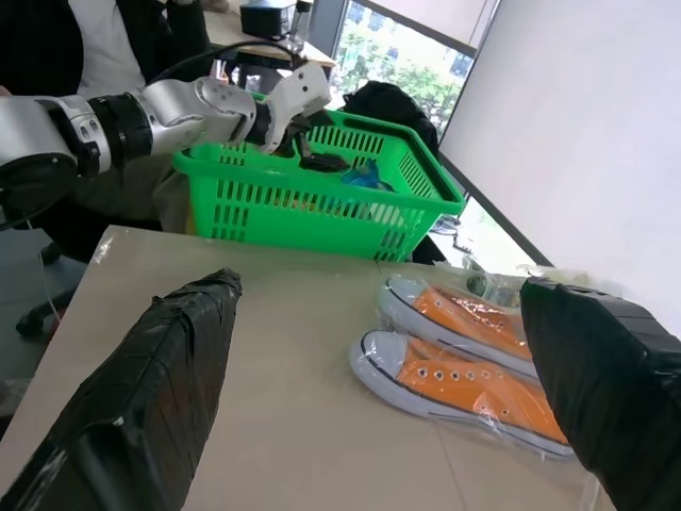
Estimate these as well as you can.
In this image, the depth of the person near x=96, y=43 is roughly 93 centimeters.
As for the point at x=301, y=126 and the point at x=469, y=99, the farther away is the point at x=469, y=99.
The real-world distance between the point at x=59, y=183 and the person near x=96, y=43 is approximately 83 centimeters.
Measured from the camera, the closer of the point at x=368, y=272 and the point at x=612, y=330 is the point at x=612, y=330.
The point at x=611, y=258 lies at roughly 74 centimeters from the camera.
The point at x=59, y=183 is at a depth of 30 centimeters.
The estimated depth of the point at x=451, y=384 from the camera is 41 centimeters.
